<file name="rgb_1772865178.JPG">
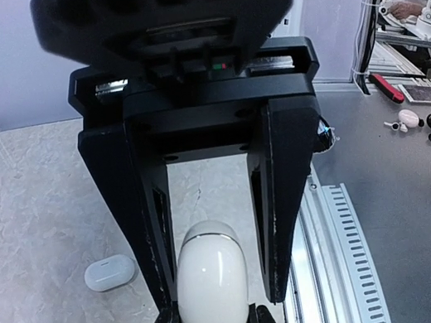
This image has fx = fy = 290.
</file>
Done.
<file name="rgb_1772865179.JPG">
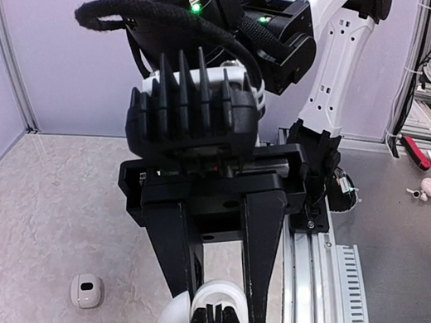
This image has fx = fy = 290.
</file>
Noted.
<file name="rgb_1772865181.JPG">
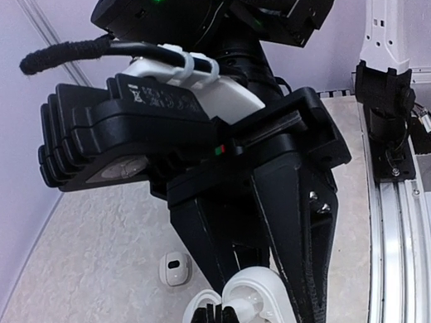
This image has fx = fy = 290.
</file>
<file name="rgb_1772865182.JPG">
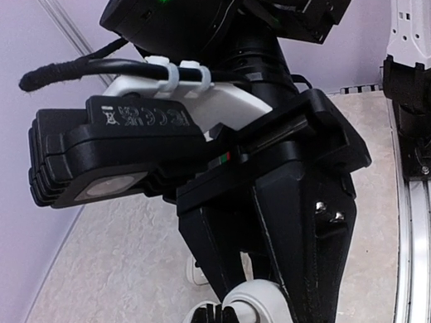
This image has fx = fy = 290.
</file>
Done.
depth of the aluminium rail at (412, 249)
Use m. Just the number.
0.309
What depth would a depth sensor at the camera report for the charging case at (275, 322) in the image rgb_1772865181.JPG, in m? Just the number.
0.091
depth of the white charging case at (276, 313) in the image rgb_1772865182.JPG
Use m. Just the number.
0.091
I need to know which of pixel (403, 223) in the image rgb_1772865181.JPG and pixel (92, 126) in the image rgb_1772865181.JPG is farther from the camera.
pixel (403, 223) in the image rgb_1772865181.JPG
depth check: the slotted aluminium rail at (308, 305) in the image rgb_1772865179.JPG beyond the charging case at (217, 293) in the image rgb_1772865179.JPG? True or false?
true
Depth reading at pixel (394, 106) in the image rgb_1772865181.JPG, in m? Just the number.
0.348
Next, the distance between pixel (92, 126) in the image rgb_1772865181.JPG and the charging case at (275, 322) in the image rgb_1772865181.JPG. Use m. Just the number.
0.087
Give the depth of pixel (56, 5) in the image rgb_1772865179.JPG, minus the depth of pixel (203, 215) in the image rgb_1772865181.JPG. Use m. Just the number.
0.427
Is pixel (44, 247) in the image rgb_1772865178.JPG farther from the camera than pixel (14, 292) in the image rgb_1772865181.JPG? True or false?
false
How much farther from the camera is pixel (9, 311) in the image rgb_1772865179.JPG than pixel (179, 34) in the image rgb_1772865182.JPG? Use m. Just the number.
0.187
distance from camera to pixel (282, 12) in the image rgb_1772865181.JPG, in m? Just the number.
0.155
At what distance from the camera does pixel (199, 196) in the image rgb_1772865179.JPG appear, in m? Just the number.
0.136
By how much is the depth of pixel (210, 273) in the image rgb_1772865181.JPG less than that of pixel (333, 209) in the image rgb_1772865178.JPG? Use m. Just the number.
0.267
